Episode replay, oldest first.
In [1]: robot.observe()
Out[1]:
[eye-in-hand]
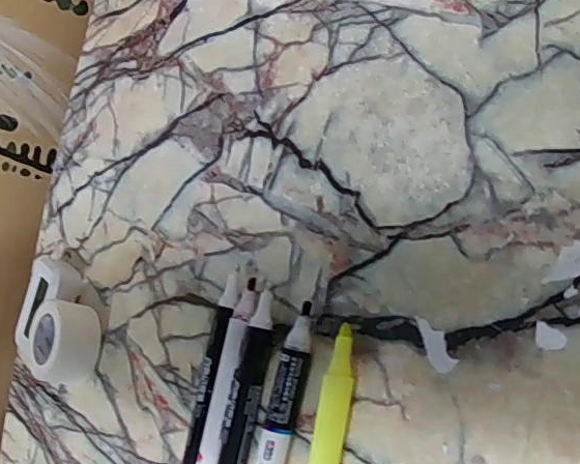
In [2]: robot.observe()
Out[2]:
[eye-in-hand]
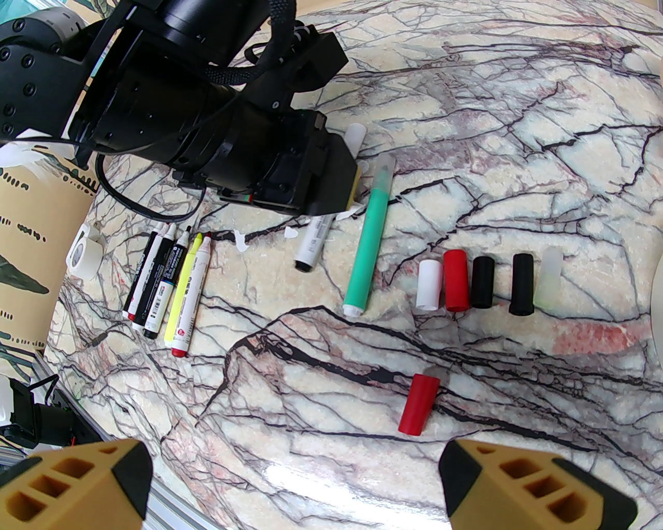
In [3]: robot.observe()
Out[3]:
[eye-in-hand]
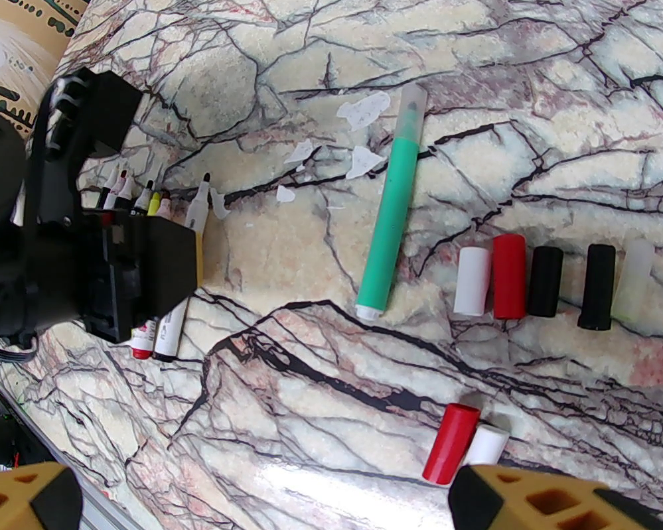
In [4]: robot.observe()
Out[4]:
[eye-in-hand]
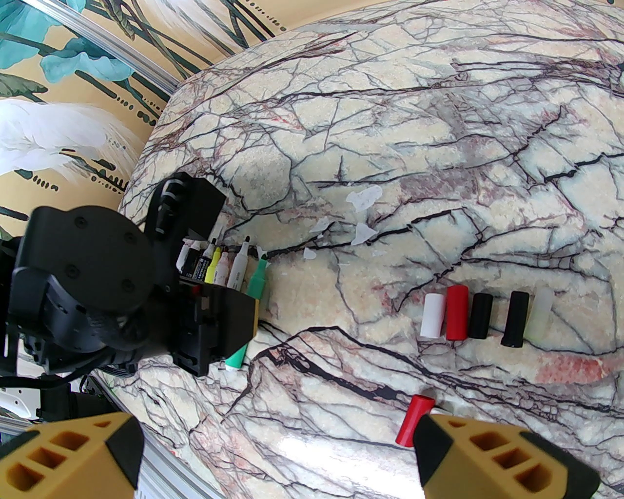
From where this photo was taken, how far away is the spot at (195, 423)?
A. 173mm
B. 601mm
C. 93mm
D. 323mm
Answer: D.
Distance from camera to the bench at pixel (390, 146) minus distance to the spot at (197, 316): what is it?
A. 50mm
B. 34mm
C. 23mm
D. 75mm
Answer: D.
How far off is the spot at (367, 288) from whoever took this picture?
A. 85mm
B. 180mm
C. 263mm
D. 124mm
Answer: C.
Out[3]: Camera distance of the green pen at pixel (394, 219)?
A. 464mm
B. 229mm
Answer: B.
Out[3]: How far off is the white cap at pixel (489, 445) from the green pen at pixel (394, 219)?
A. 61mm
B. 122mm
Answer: B.
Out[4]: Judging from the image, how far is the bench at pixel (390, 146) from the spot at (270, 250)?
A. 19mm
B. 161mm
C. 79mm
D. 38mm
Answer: B.
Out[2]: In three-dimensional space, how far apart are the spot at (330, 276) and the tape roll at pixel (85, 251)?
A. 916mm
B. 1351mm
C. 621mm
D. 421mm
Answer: D.
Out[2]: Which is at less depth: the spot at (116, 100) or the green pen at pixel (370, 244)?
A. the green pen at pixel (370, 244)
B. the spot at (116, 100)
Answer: B.
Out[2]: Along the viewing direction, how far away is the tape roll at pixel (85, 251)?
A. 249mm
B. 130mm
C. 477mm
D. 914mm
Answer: C.
